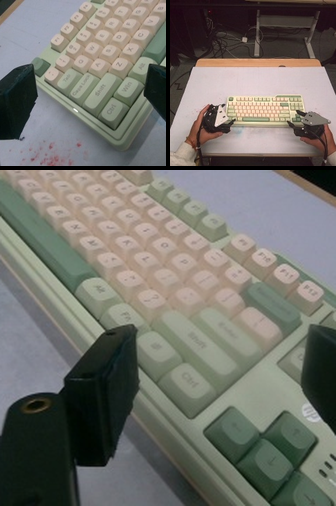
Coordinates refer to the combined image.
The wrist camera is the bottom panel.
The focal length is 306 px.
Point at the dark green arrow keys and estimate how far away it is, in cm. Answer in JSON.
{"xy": [263, 446], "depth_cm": 12.6}
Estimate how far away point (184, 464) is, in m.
0.132
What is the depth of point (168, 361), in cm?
14.3
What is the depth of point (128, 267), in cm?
18.2
